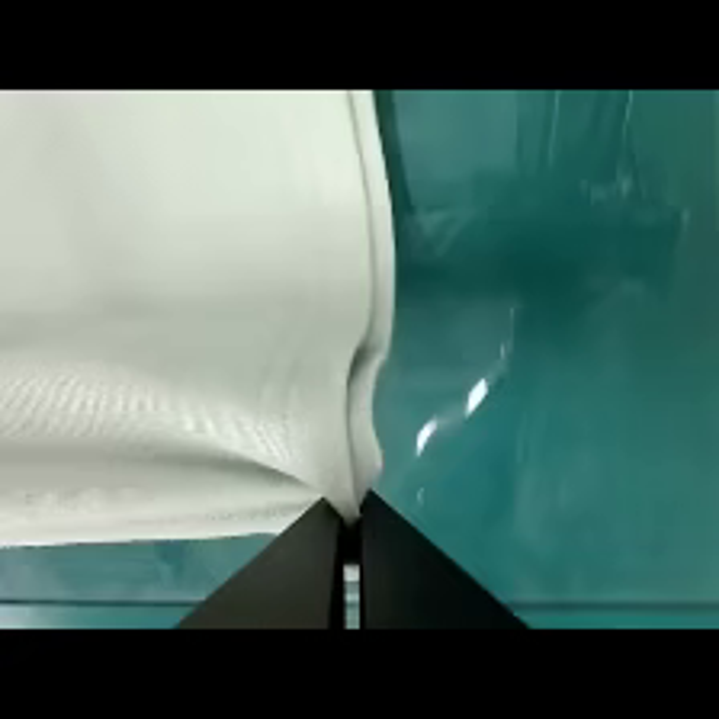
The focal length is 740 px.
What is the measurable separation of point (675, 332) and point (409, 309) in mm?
86

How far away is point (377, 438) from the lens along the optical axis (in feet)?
0.928

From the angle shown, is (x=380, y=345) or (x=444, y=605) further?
(x=380, y=345)

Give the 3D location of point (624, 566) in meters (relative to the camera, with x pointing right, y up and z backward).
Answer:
(0.121, -0.065, -0.286)

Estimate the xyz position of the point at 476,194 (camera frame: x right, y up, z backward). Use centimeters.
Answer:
(5.2, 6.5, -23.3)

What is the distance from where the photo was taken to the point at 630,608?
0.963ft

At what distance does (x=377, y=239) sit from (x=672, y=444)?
127 millimetres

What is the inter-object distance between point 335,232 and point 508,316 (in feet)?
0.215

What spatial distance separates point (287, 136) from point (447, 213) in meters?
0.057

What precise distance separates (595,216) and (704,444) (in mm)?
91

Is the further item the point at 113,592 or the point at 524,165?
the point at 113,592

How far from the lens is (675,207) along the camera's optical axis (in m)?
0.223

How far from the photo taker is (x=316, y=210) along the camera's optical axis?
0.235m

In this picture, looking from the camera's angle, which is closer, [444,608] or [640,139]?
[444,608]

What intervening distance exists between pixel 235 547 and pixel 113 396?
0.088 meters

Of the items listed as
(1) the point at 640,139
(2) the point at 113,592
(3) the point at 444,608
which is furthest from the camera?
(2) the point at 113,592

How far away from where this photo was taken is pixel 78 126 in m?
0.234

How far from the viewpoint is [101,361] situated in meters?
0.269

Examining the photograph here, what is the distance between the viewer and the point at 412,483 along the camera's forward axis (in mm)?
290

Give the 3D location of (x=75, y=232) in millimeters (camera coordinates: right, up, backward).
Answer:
(-80, 56, -250)

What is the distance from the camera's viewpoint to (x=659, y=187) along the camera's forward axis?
222 mm

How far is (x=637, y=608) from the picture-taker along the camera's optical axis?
0.293 metres

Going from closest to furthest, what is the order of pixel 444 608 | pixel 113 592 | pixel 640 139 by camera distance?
pixel 444 608, pixel 640 139, pixel 113 592
